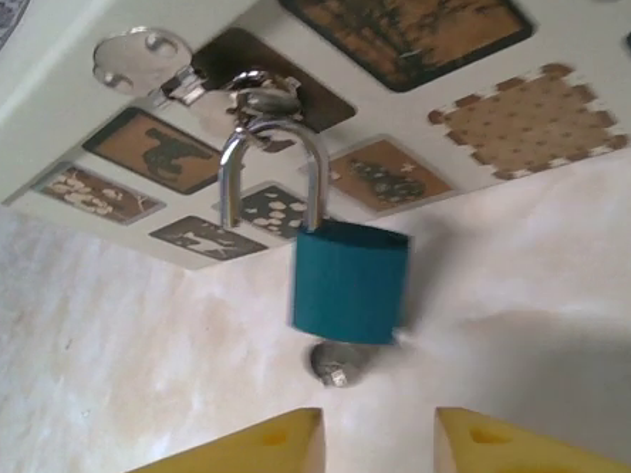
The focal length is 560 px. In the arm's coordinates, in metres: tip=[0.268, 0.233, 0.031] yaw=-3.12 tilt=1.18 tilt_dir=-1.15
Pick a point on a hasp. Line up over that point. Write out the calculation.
Hasp: pixel (142, 60)
Where the gripper would land: (462, 453)
Gap right in the image ≈ -0.006 m
Gap up in the image ≈ 0.054 m
Image right, in the arm's axes = (cos(yaw), sin(yaw)) = (cos(-3.12), sin(-3.12)) = (-1.000, -0.022)
Image up, in the arm's axes = (-sin(yaw), cos(yaw)) = (0.022, -1.000)
Move = gap right × image right + gap up × image up = -0.006 × (-1.000, -0.022) + 0.054 × (0.022, -1.000) = (0.007, -0.054) m
Target = tip + move = (0.268, 0.233) + (0.007, -0.054) = (0.275, 0.179) m
Distance to move = √(0.007² + (-0.054)²) = 0.054 m
Lined up already (within 0.02 m)? 0.054 ≥ 0.02, so no
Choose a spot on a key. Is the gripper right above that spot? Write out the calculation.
Key: pixel (338, 364)
Where the gripper would land: (462, 453)
Gap right in the image ≈ -0.030 m
Gap up in the image ≈ 0.024 m
Image right, in the arm's axes = (cos(yaw), sin(yaw)) = (cos(-3.12), sin(-3.12)) = (-1.000, -0.022)
Image up, in the arm's axes = (-sin(yaw), cos(yaw)) = (0.022, -1.000)
Move = gap right × image right + gap up × image up = -0.030 × (-1.000, -0.022) + 0.024 × (0.022, -1.000) = (0.031, -0.023) m
Target = tip + move = (0.268, 0.233) + (0.031, -0.023) = (0.299, 0.210) m
Distance to move = √(0.031² + (-0.023)²) = 0.039 m
Lined up (within 0.02 m)? 0.039 ≥ 0.02, so no
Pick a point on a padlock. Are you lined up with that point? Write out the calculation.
Padlock: pixel (348, 283)
Where the gripper would land: (462, 453)
Gap right in the image ≈ -0.009 m
Gap up in the image ≈ 0.032 m
Image right, in the arm's axes = (cos(yaw), sin(yaw)) = (cos(-3.12), sin(-3.12)) = (-1.000, -0.022)
Image up, in the arm's axes = (-sin(yaw), cos(yaw)) = (0.022, -1.000)
Move = gap right × image right + gap up × image up = -0.009 × (-1.000, -0.022) + 0.032 × (0.022, -1.000) = (0.010, -0.032) m
Target = tip + move = (0.268, 0.233) + (0.010, -0.032) = (0.278, 0.201) m
Distance to move = √(0.010² + (-0.032)²) = 0.034 m
Lined up (within 0.02 m)? 0.034 ≥ 0.02, so no
